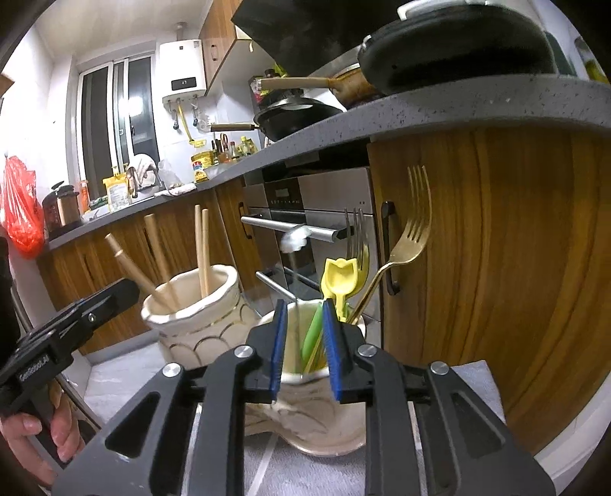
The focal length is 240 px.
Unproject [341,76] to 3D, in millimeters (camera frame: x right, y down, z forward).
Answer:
(96, -439, 467)

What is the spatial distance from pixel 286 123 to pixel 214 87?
104.1 centimetres

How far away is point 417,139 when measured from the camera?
0.244m

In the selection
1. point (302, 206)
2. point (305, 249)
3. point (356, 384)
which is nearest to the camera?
point (356, 384)

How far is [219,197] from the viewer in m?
1.153

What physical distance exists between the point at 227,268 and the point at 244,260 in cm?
95.4

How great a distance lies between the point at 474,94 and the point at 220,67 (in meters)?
1.507

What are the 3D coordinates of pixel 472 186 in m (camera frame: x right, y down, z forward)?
(0.188, -0.072, 0.206)

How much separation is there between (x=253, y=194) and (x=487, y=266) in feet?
2.232

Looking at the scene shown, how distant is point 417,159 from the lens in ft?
0.841

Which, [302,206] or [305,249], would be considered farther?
[305,249]

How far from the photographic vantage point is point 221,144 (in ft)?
4.744

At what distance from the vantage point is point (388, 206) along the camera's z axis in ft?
1.017

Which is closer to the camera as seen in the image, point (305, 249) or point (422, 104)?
point (422, 104)

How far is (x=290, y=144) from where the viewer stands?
42.8 cm

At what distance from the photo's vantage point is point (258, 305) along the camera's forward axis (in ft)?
4.007

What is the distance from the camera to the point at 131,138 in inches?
52.61

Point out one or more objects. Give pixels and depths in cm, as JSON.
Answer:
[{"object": "cutlery jar", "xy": [321, 412], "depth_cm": 11.5}]
